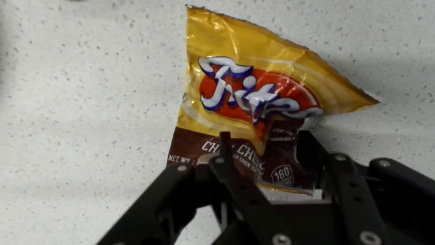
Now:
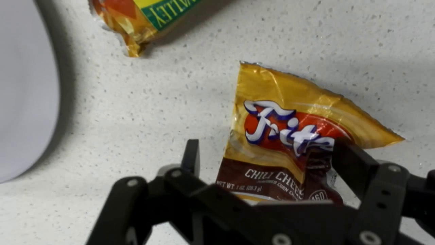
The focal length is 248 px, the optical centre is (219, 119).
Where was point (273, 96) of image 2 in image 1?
[227, 51]
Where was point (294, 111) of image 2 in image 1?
[251, 67]
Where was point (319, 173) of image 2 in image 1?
[285, 146]
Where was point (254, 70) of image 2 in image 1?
[205, 18]
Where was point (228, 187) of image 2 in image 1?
[183, 162]
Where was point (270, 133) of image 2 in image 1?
[230, 98]
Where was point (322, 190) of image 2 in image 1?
[286, 165]
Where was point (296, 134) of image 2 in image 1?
[252, 95]
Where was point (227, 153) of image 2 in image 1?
[181, 122]
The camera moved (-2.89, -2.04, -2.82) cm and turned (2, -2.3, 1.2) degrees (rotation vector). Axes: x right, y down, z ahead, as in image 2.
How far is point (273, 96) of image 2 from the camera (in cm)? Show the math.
Same point in image 1: (227, 51)
Lens distortion: small
With the camera's turn undone = (227, 51) rotated by (-2, 2.3, -1.2) degrees = (236, 60)
Disparity in x = 236 - 273 = -37 px
Pixels from centre = 236 - 219 = 17 px
Depth = (focal length * move right - pixels from centre * move ahead) / disparity = (248 * (-2.89) - 17 * (-2.82)) / (-37) = (-716.72 - (-47.94)) / (-37) = -668.78 / (-37) = 18.1 cm
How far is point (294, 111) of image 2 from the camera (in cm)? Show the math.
Same point in image 1: (251, 67)
Lens distortion: small
With the camera's turn undone = (251, 67) rotated by (-2, 2.3, -1.2) degrees = (260, 75)
Disparity in y = 75 - 111 = -36 px
Pixels from centre = 75 - 119 = -44 px
Depth = (focal length * move down - pixels from centre * move ahead) / disparity = (248 * (-2.04) - (-44) * (-2.82)) / (-36) = (-505.92 - 124.08) / (-36) = -630 / (-36) = 17.5 cm
